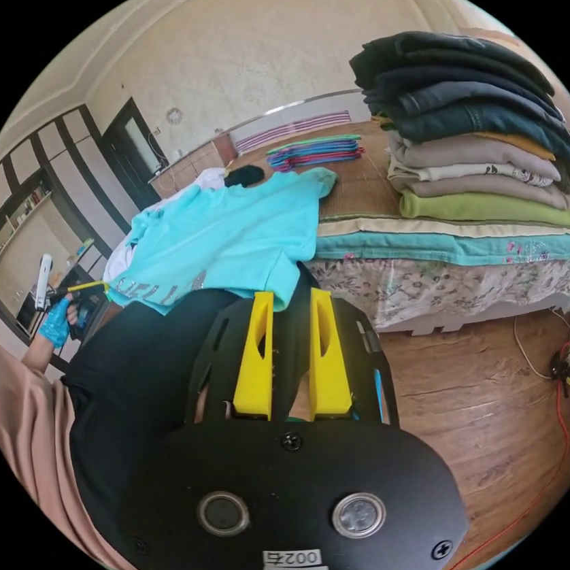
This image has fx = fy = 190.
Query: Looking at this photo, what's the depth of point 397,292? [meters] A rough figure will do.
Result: 0.41
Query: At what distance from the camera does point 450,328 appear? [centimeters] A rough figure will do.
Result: 61
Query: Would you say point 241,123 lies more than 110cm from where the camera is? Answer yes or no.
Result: Yes.
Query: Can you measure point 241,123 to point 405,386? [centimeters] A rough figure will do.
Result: 304
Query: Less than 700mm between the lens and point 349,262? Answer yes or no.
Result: Yes.
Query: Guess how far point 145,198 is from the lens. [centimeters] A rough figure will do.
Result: 293
